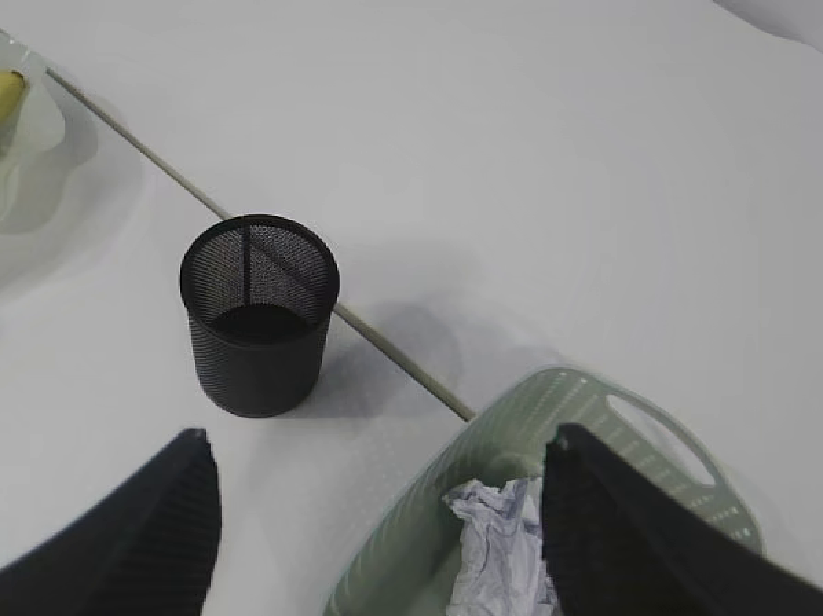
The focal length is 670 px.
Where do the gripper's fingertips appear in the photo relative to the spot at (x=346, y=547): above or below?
above

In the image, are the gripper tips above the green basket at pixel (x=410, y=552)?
yes

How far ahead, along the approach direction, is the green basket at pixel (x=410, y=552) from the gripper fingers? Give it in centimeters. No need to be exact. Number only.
18

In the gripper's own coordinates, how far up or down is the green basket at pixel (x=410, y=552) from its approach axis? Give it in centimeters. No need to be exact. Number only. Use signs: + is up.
-20

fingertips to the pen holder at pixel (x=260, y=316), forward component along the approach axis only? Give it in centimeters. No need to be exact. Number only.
30

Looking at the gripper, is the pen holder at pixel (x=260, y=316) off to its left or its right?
left

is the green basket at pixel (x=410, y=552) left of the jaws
no

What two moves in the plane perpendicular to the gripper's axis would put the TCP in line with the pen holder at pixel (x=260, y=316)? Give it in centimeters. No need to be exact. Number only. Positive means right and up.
-7, -12

